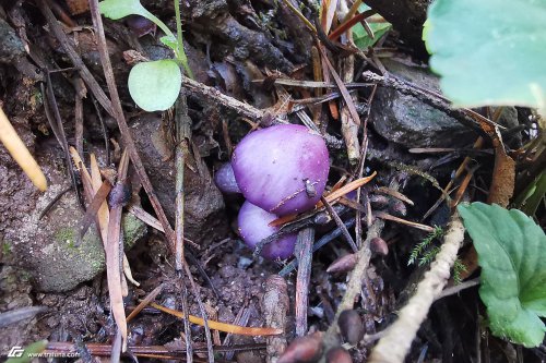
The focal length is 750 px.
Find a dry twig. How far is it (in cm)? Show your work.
Pixel: (419, 301)
Edge pixels: (383, 362), (462, 225)
Apparent size = √((462 - 383)² + (362 - 225)²) = 158 px
Actual size ≈ 3.2 cm
Depth = focal length · actual size / apparent size = 750 · 3.2 / 158 = 15.2 cm
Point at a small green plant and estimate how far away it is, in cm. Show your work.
Pixel: (431, 252)
Edge pixels: (417, 243), (462, 273)
Apparent size = √((462 - 417)² + (273 - 243)²) = 54 px
Actual size ≈ 1.4 cm
Depth = focal length · actual size / apparent size = 750 · 1.4 / 54 = 19.4 cm
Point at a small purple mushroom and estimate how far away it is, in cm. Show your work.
Pixel: (282, 168)
Edge pixels: (232, 165), (328, 171)
Apparent size = √((328 - 232)² + (171 - 165)²) = 96 px
Actual size ≈ 2.5 cm
Depth = focal length · actual size / apparent size = 750 · 2.5 / 96 = 19.5 cm
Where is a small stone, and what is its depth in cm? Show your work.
Pixel: (415, 113)
Edge pixels: (379, 87), (459, 146)
Apparent size = √((459 - 379)² + (146 - 87)²) = 99 px
Actual size ≈ 2.8 cm
Depth = focal length · actual size / apparent size = 750 · 2.8 / 99 = 21.2 cm
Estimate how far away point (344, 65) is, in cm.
22.7
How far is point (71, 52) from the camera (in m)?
0.198
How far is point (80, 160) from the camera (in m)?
0.198
